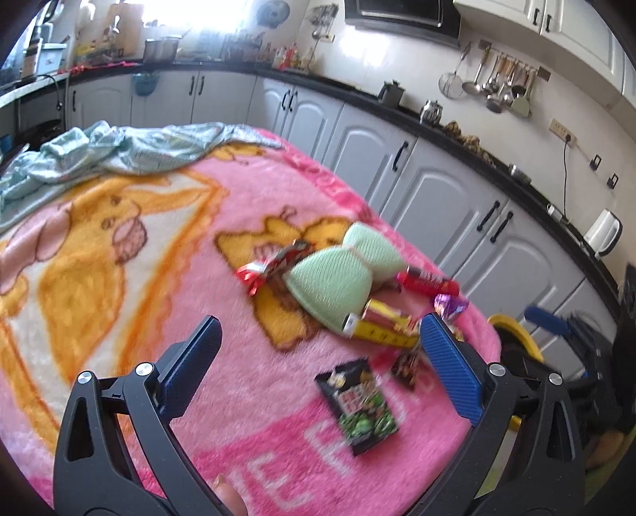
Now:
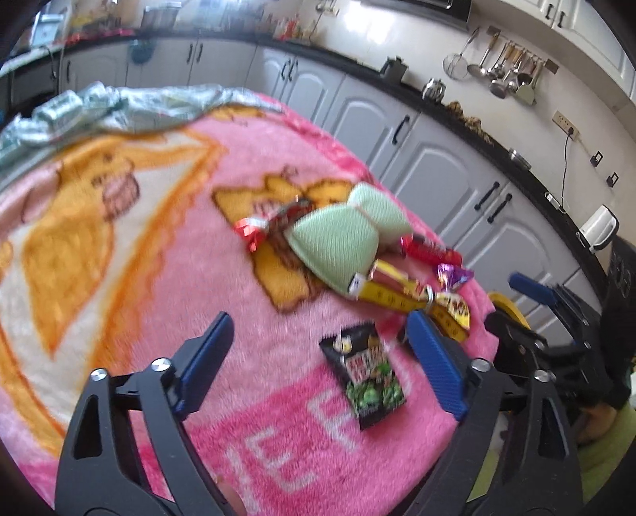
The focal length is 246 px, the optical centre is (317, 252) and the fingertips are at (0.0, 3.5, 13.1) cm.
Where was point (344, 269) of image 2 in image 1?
[338, 309]
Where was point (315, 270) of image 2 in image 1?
[311, 311]
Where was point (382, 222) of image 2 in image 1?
[376, 262]
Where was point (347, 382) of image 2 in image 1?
[340, 413]
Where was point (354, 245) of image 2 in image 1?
[348, 286]
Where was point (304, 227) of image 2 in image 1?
[300, 270]
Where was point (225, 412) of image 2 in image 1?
[228, 439]
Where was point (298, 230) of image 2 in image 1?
[295, 273]
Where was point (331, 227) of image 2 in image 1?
[326, 269]
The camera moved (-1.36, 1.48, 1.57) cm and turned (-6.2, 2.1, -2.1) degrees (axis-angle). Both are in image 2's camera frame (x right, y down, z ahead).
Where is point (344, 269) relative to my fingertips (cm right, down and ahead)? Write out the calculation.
In image 1: (338, 309)
Lens distortion: small
Corrected for the turn = (338, 309) rotated by (6.2, -2.1, 2.1) degrees = (327, 282)
Disparity in x = 327 - 344 = -17 px
Pixels from centre = 327 - 317 = 10 px
Depth = (focal length * move right - pixels from centre * move ahead) / disparity = (246 * (-1.36) - 10 * 1.57) / (-17) = (-334.56 - 15.7) / (-17) = -350.26 / (-17) = 20.6 cm
Right of the camera = (x - centre x) * depth / focal length = (344 - 317) * 20.6 / 246 = 2.3 cm
Down from the camera = (y - centre y) * depth / focal length = (269 - 252) * 20.6 / 246 = 1.4 cm
From the fingertips = (right, down, depth) - fingertips = (2.3, 1.4, 20.6) - (0.0, 3.5, 13.1) = (2.3, -2.1, 7.5) cm
Between the fingers? no
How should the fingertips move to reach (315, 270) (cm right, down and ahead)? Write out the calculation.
In image 1: (311, 311)
Lens distortion: too large to triangulate
Depth ≈ 22.0 cm
Right of the camera = (x - centre x) * depth / focal length = (315 - 317) * 22.0 / 246 = -0.2 cm
Down from the camera = (y - centre y) * depth / focal length = (270 - 252) * 22.0 / 246 = 1.6 cm
From the fingertips = (right, down, depth) - fingertips = (-0.2, 1.6, 22.0) - (0.0, 3.5, 13.1) = (-0.2, -1.9, 8.9) cm
Between the fingers? no
